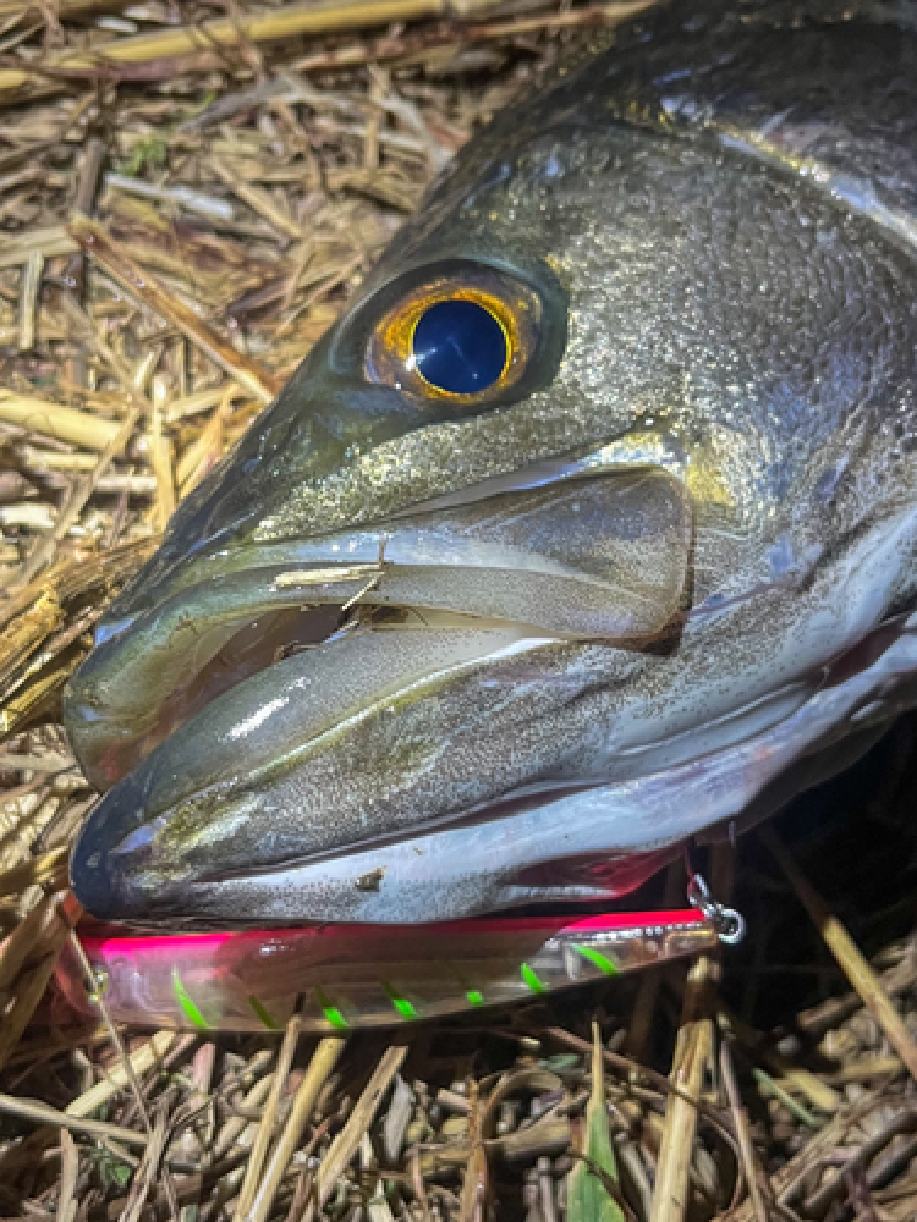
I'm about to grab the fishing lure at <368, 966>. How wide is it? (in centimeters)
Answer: 1.6cm
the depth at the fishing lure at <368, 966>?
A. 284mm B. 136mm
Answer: A.
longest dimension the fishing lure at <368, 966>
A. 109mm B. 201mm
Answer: A.
